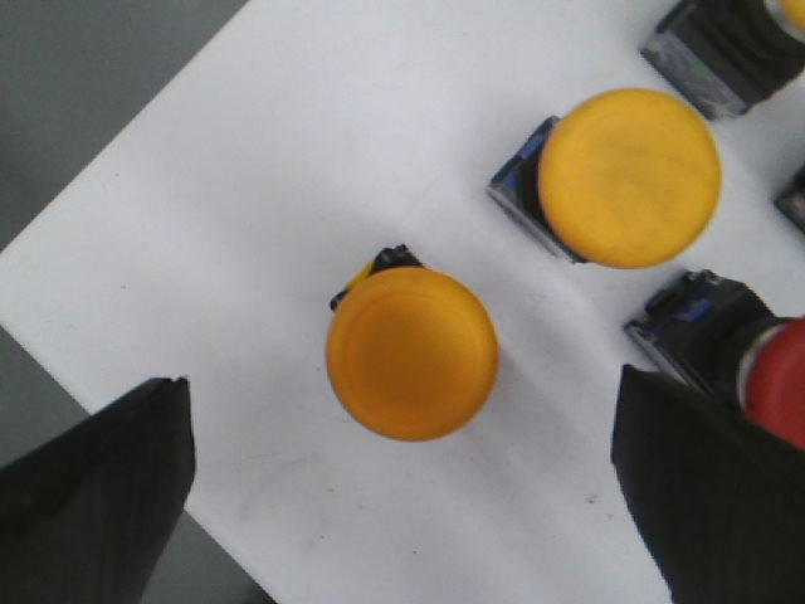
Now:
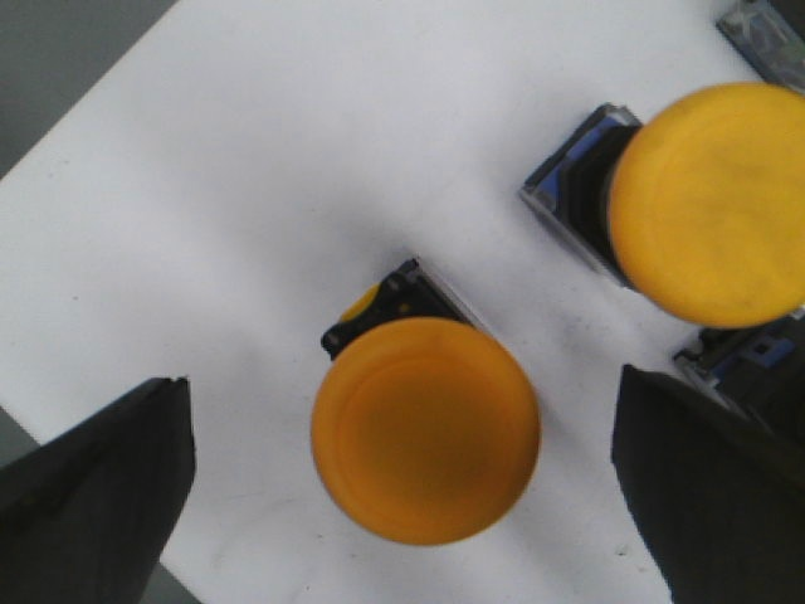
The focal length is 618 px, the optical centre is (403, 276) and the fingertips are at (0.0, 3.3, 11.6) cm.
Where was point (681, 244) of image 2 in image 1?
[590, 204]
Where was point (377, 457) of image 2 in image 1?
[376, 371]
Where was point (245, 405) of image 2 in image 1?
[265, 376]
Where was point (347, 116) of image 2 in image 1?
[345, 134]
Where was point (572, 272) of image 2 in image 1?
[537, 257]
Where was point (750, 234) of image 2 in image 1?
[640, 196]
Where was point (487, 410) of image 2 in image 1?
[456, 331]
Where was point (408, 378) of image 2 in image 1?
[395, 310]
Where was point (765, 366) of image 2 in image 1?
[688, 321]
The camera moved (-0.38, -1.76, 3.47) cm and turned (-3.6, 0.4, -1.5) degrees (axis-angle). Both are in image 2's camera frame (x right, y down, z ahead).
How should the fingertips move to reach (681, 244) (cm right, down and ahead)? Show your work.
Match in image 1: (590, 204)
Lens distortion: small
Without the rotation = (590, 204) rotated by (3.6, -0.4, 1.5) degrees = (589, 169)
Parallax in x = 589 - 681 = -92 px
Pixels from centre = 589 - 403 = 186 px
Depth = (focal length * move right - pixels from centre * move ahead) / parallax = (618 * (-0.38) - 186 * 3.47) / (-92) = (-234.84 - 645.42) / (-92) = -880.26 / (-92) = 9.6 cm
Right of the camera = (x - centre x) * depth / focal length = (681 - 403) * 9.6 / 618 = 4.3 cm
Down from the camera = (y - centre y) * depth / focal length = (244 - 276) * 9.6 / 618 = -0.5 cm
Offset = (right, down, depth) - fingertips = (4.3, -0.5, 9.6) - (0.0, 3.3, 11.6) = (4.3, -3.8, -2.0) cm
Would closing now pinch that exact spot? no
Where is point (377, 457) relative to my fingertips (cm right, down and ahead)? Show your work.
Match in image 1: (376, 371)
Lens distortion: small
Without the rotation = (376, 371) rotated by (3.6, -0.4, 1.5) degrees = (370, 331)
Parallax in y = 331 - 457 = -126 px
Pixels from centre = 331 - 276 = 55 px
Depth = (focal length * move down - pixels from centre * move ahead) / parallax = (618 * (-1.76) - 55 * 3.47) / (-126) = (-1087.68 - 190.85) / (-126) = -1278.53 / (-126) = 10.1 cm
Right of the camera = (x - centre x) * depth / focal length = (377 - 403) * 10.1 / 618 = -0.4 cm
Down from the camera = (y - centre y) * depth / focal length = (457 - 276) * 10.1 / 618 = 3.0 cm
Offset = (right, down, depth) - fingertips = (-0.4, 3.0, 10.1) - (0.0, 3.3, 11.6) = (-0.4, -0.3, -1.5) cm
Would closing now pinch that exact spot? yes
